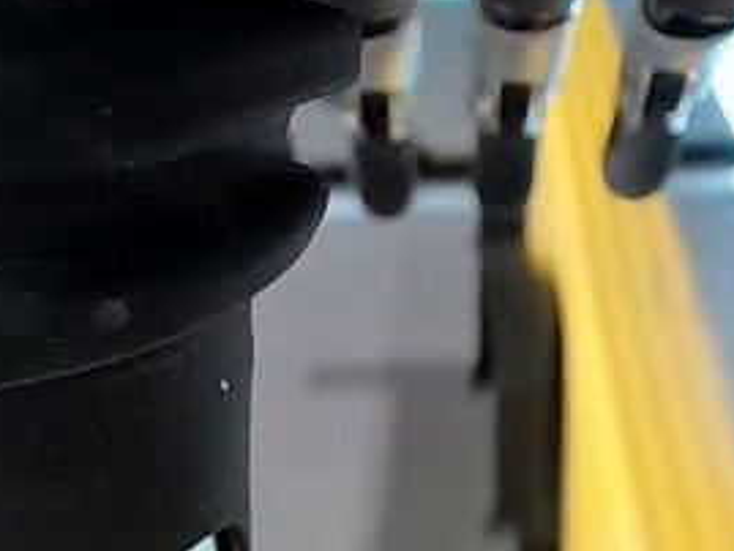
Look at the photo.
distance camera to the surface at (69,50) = 0.05 m
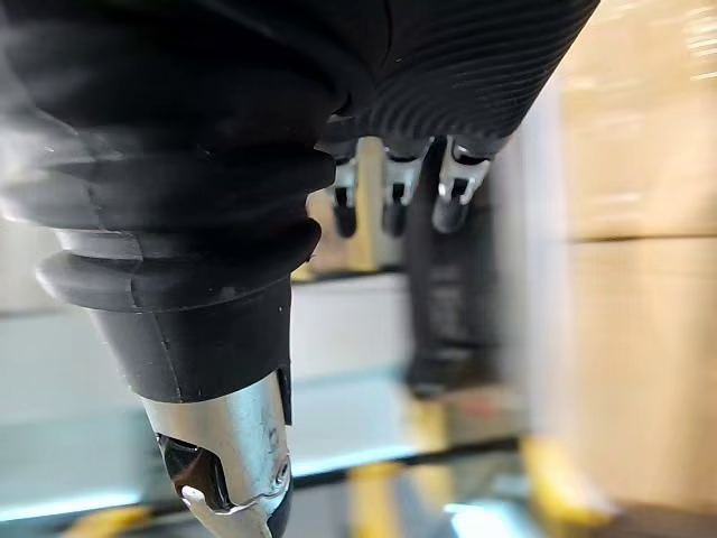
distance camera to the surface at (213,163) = 0.05 m
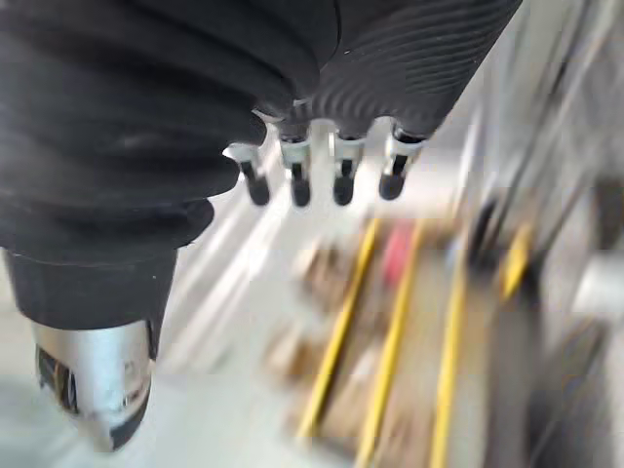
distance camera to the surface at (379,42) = 0.06 m
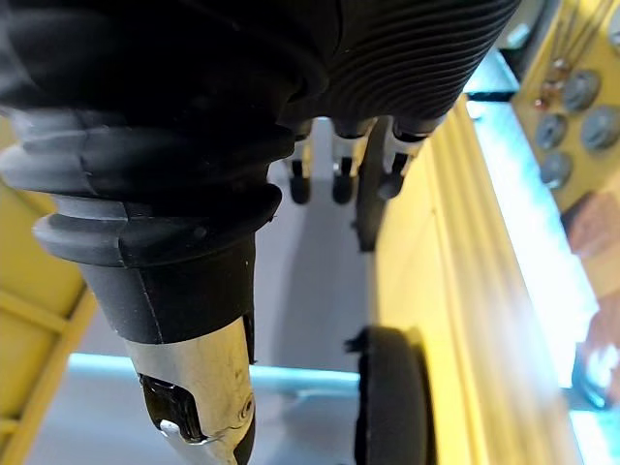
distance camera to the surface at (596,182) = 0.57 m
